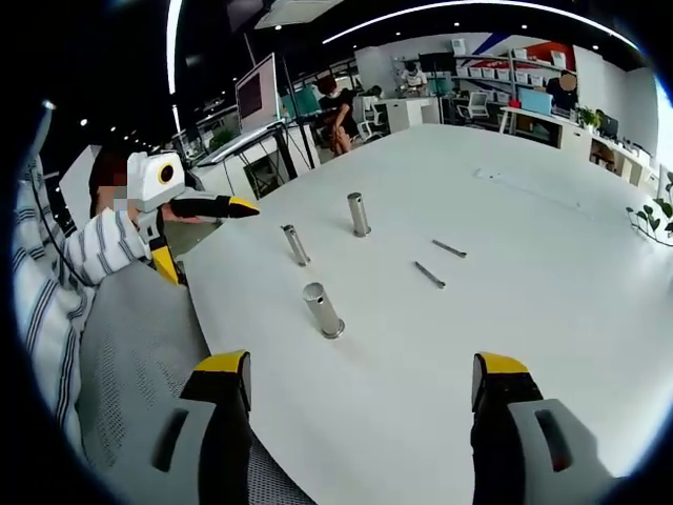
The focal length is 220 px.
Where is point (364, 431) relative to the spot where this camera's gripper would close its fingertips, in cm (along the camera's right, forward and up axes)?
(0.6, 1.4, -7.9)

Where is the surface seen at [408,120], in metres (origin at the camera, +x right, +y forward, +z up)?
(0.868, 2.852, 2.080)

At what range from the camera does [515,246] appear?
9.69 inches

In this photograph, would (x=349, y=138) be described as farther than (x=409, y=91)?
No

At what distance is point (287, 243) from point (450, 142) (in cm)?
62.9

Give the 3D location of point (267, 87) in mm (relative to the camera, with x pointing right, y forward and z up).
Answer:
(-264, 516, 535)

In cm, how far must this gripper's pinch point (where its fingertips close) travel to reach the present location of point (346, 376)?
7.3

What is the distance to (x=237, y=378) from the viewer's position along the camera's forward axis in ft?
0.25

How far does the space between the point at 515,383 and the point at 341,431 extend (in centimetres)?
14.3

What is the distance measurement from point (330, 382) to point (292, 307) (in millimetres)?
106

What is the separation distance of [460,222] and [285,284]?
269mm

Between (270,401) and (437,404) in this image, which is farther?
(270,401)

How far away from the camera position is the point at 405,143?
26.56 inches

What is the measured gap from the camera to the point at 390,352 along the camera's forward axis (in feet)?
0.62

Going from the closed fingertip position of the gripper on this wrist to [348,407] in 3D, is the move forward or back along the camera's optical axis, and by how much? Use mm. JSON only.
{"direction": "forward", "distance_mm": 33}

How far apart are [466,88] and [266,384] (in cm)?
576.9

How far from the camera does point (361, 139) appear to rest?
2.31 meters

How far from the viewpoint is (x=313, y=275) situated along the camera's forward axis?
11.45 inches

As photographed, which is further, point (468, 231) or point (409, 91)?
point (409, 91)

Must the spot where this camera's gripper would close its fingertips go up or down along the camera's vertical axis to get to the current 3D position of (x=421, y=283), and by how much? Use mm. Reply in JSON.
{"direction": "up", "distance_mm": 32}

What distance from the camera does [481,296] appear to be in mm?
210

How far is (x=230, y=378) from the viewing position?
3.00 inches

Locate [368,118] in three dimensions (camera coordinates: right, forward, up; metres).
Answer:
(0.273, 3.045, 2.207)

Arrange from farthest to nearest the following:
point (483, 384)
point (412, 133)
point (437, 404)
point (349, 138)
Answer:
point (349, 138)
point (412, 133)
point (437, 404)
point (483, 384)

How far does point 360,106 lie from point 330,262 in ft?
9.49

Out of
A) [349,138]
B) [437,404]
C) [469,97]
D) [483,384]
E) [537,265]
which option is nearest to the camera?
[483,384]

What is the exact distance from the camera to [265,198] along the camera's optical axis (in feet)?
1.80
